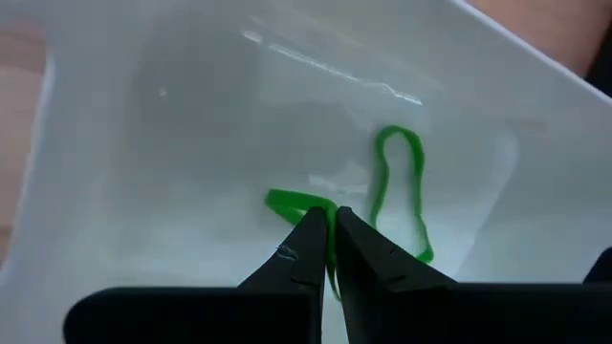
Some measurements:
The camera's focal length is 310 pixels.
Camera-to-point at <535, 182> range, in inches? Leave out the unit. 6.5
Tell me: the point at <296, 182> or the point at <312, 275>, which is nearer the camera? point at <312, 275>
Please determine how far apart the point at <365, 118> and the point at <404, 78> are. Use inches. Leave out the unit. 0.9
